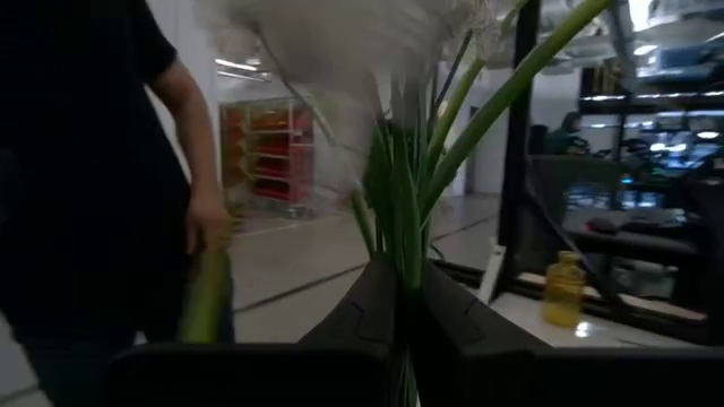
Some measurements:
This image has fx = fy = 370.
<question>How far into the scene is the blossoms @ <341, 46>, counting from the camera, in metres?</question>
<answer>approximately 0.077 metres</answer>
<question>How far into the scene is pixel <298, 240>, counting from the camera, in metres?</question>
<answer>approximately 4.319 metres</answer>
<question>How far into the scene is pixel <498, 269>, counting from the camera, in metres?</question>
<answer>approximately 0.761 metres</answer>
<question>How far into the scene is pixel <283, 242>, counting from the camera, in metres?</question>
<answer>approximately 4.191 metres</answer>
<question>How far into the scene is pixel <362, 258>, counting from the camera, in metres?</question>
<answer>approximately 3.777 metres</answer>
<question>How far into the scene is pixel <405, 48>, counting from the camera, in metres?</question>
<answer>approximately 0.079 metres</answer>
